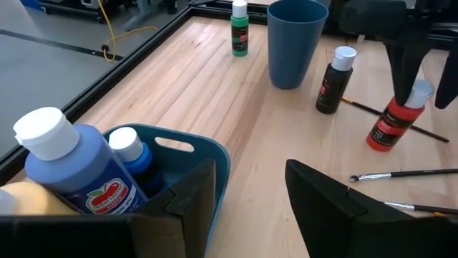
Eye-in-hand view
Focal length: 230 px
The separation between the fingertips and the red apple label at (107, 196) measures 127 mm.
The gripper is lined up with the white cap at (46, 133) once it moves 117 mm to the left and 8 mm up.
In the pointing direction, the distance still to close between the jaws and the white cap at (46, 133) is 28 mm.
Centering the tool tip on the slim blue bottle at (74, 165) calls for a sideways translation of 111 mm to the left.
The sideways correction needed to align the end effector with the tall yellow bottle at (26, 198) is 127 mm to the left.
The approach depth from the fingertips to the tall yellow bottle at (26, 198) is about 13 mm.
Moving straight along its axis, the tool tip reaches the level of the slim blue bottle at (74, 165) after 35 mm.
Per the wrist feed, pointing the jaws at the tall yellow bottle at (26, 198) needs a move down.
